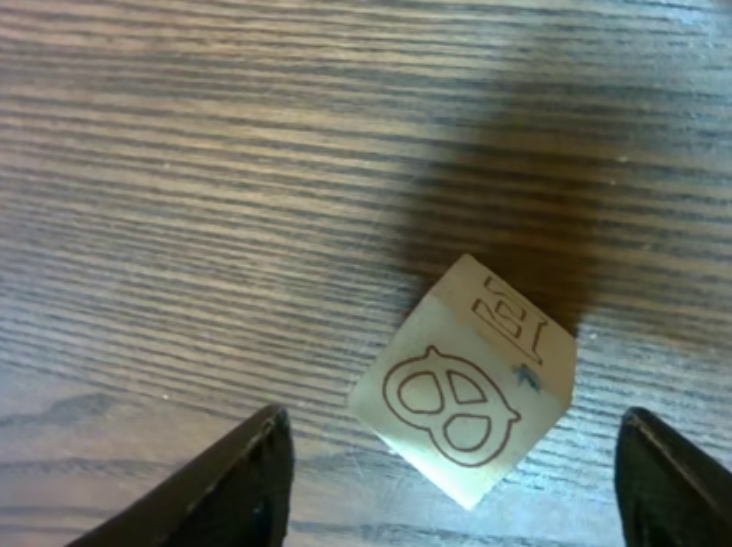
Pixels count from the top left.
[request] Camera-to-block located at <462, 395> range? Round it. Use a full sentence.
[reply] Seen from the camera, the block located at <462, 395> lies at a depth of 9 centimetres.
